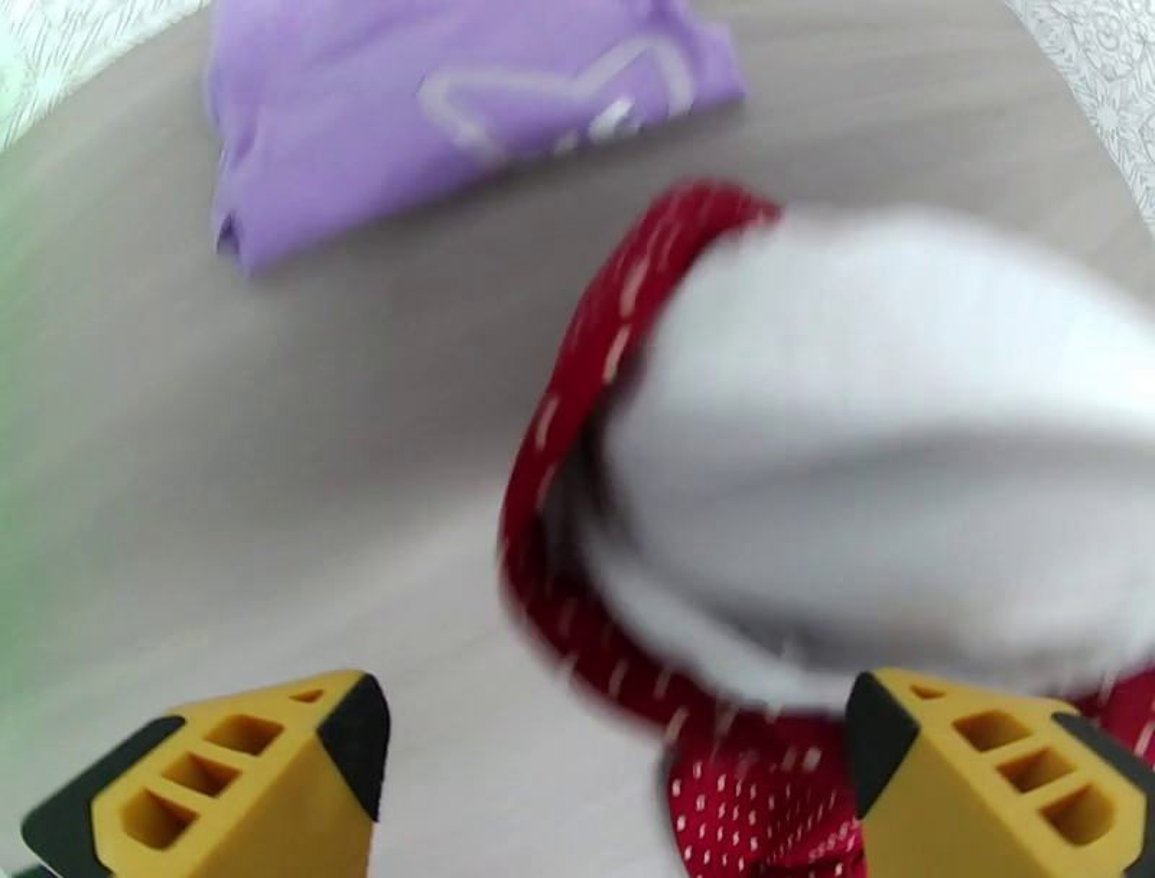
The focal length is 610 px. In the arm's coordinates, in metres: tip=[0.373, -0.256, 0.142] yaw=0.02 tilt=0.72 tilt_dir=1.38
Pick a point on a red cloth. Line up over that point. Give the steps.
Red cloth: at (760, 793)
Going straight down, the gripper lands at: (534, 634)
Error right in the image ≈ 0.090 m
Error up in the image ≈ -0.073 m
Image right, in the arm's axes = (cos(yaw), sin(yaw)) = (cos(0.02), sin(0.02)) = (1.000, 0.020)
Image up, in the arm's axes = (-sin(yaw), cos(yaw)) = (-0.020, 1.000)
Move = error right × image right + error up × image up = 0.090 × (1.000, 0.020) + (-0.073) × (-0.020, 1.000) = (0.091, -0.071) m
New position = tip + move = (0.373, -0.256) + (0.091, -0.071) = (0.464, -0.327) m
Distance to move = √(0.091² + (-0.071)²) = 0.115 m
Lined up before the move (within 0.02 m)? 0.115 ≥ 0.02, so no
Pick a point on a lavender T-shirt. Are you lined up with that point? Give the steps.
Lavender T-shirt: at (354, 111)
Going straight down, the gripper lands at: (534, 634)
Error right in the image ≈ -0.084 m
Error up in the image ≈ 0.196 m
Image right, in the arm's axes = (cos(yaw), sin(yaw)) = (cos(0.02), sin(0.02)) = (1.000, 0.020)
Image up, in the arm's axes = (-sin(yaw), cos(yaw)) = (-0.020, 1.000)
Move = error right × image right + error up × image up = -0.084 × (1.000, 0.020) + 0.196 × (-0.020, 1.000) = (-0.088, 0.194) m
New position = tip + move = (0.373, -0.256) + (-0.088, 0.194) = (0.285, -0.062) m
Distance to move = √((-0.088)² + 0.194²) = 0.213 m
Lined up (within 0.02 m)? 0.213 ≥ 0.02, so no
